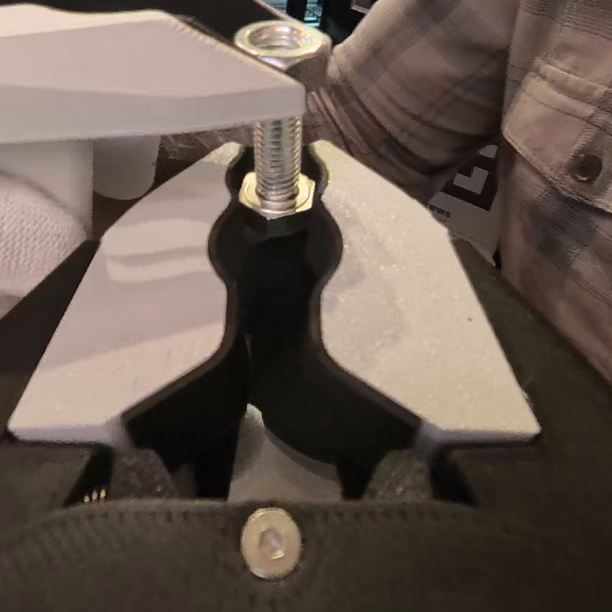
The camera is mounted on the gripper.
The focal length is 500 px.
what depth is the bolt at (x=279, y=158) at
Reply in plain English.
Answer:
It's 97 mm away.
Now determine: the nut at (x=282, y=46) or the spot at (x=569, y=99), which is farther from the camera? Reply in plain English.
Answer:
The spot at (x=569, y=99), by depth.
How far does the spot at (x=155, y=113) lie from the point of view of this shot? Reply in plain English.
Answer:
Looks like 73 mm.
Can you tell if the spot at (x=181, y=0) is more than 180 mm away from the camera?
Answer:
no
Tell me the distance from the viewpoint to the spot at (x=493, y=19). Reply in plain English.
Answer:
The spot at (x=493, y=19) sits about 245 mm away.
Please give distance of the nut at (x=282, y=46) from the bolt at (x=279, y=158). Reply in plain English.
Answer:
My estimate is 22 mm.
I need to know if the spot at (x=160, y=213) is closer than 200 mm to the camera.
Answer:
yes
